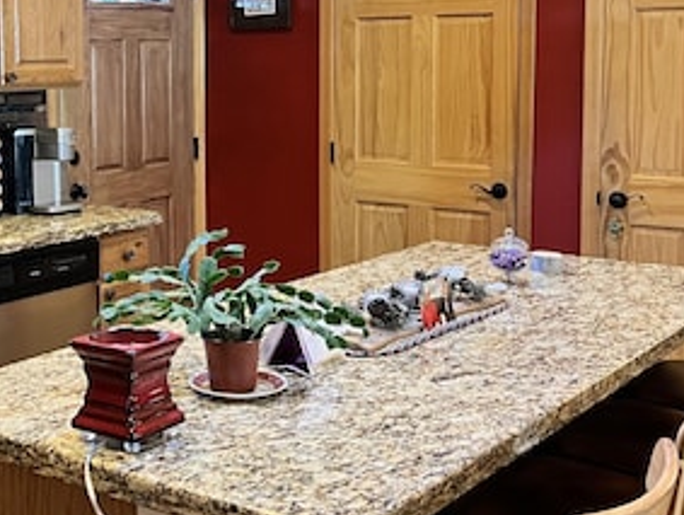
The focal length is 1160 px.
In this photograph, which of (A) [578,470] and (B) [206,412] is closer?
(B) [206,412]

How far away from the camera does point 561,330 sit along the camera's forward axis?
275 cm

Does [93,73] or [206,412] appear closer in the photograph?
[206,412]

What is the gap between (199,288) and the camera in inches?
80.3

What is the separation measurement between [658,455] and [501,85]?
327 centimetres

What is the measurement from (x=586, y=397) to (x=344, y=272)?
120cm

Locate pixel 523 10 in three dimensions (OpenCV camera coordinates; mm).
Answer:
(729, -1005, 4793)

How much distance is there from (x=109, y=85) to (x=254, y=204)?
99 centimetres

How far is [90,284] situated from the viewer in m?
4.11

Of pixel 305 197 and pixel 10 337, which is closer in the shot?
pixel 10 337

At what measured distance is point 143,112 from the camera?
5.28 metres

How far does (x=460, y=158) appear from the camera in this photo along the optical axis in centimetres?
505

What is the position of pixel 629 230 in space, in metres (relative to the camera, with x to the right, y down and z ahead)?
(1.10, -0.11, 4.69)

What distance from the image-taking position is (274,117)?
5533 millimetres

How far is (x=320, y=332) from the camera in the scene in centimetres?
210

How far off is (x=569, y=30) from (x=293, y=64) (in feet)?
4.35

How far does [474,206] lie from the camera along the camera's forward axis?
5.04 m

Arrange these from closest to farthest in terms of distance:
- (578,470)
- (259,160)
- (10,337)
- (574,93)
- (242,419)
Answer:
(242,419) → (578,470) → (10,337) → (574,93) → (259,160)

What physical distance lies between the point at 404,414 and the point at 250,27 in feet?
12.2

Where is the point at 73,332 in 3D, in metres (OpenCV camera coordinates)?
(-0.95, 0.27, 4.05)

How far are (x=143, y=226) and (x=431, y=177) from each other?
1388 millimetres

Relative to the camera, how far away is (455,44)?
4993 mm

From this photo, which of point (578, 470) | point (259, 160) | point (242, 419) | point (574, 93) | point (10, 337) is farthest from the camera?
point (259, 160)
